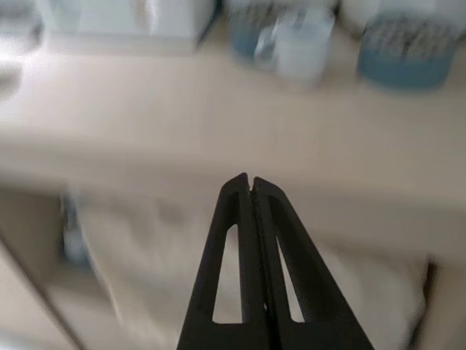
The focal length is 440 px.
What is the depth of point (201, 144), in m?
0.526
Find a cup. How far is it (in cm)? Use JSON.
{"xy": [291, 52], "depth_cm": 54.9}
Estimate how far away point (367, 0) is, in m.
0.611
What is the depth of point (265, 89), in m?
0.589
